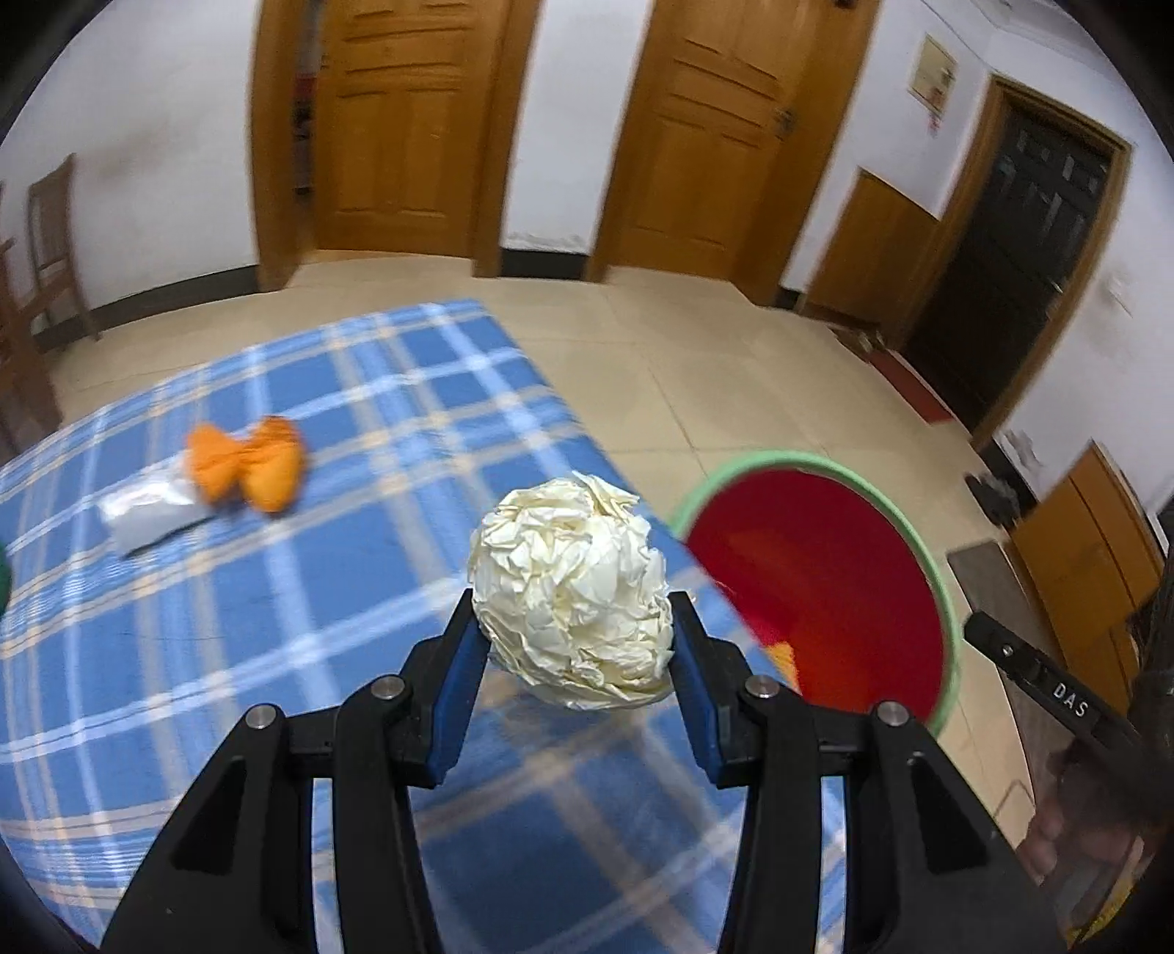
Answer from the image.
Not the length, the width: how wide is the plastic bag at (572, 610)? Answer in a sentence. I'd put it at 4.4 cm.
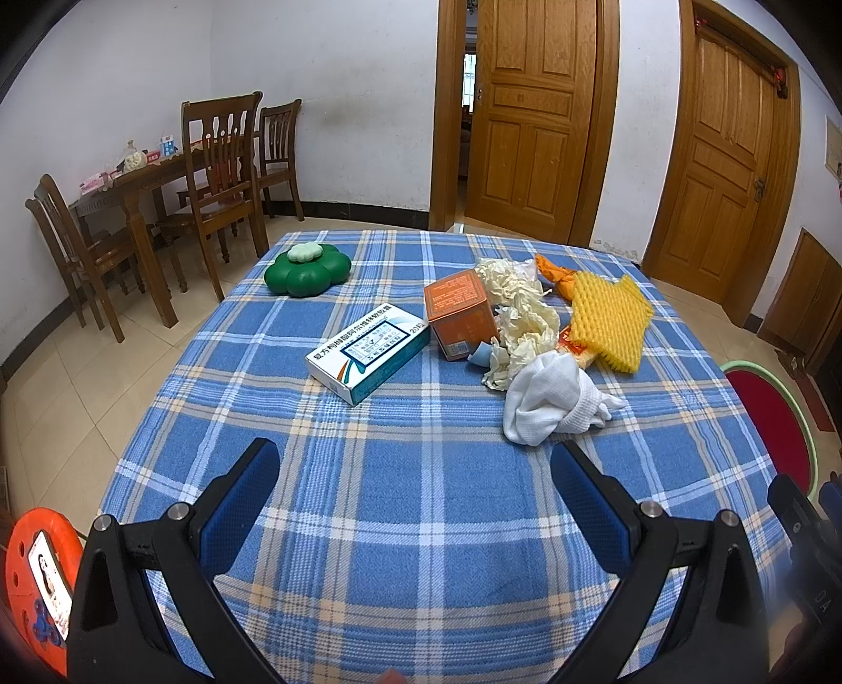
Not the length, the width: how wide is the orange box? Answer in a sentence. I'd put it at 4.3 cm.
